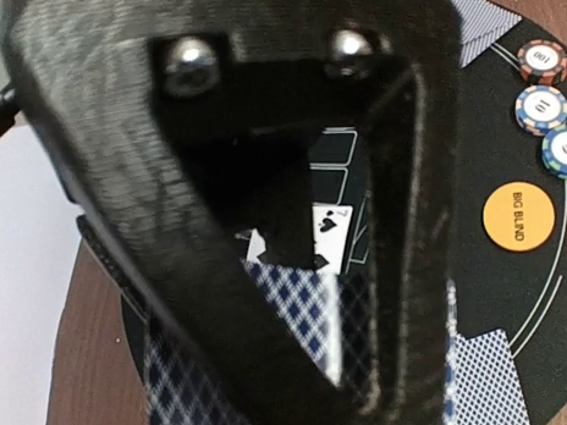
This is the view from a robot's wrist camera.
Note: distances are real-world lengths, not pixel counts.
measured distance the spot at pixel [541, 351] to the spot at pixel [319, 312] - 21.1 centimetres
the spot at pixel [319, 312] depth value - 6.7 centimetres
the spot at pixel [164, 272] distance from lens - 4.0 centimetres
